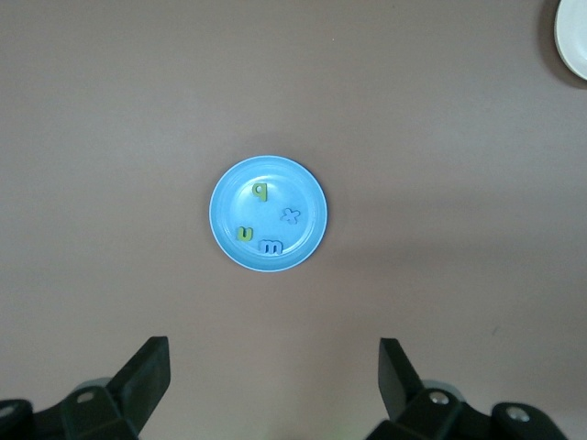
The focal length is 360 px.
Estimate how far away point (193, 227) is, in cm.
63.1
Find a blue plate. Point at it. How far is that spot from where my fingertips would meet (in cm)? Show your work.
Where the fingertips would meet: at (274, 358), depth ≈ 16.4 cm
Blue plate: at (268, 203), depth ≈ 62.0 cm
Ahead = object depth − fingertip depth = 62.0 − 16.4 = 45.6 cm
Right of the fingertips ≈ -3.9 cm
Down from the fingertips ≈ -9.7 cm
Straight-line distance = √(ahead² + right² + down²) = √(45.6² + (-3.9)² + (-9.7)²) = 46.8 cm
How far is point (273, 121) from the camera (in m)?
0.60
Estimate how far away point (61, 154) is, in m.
0.61
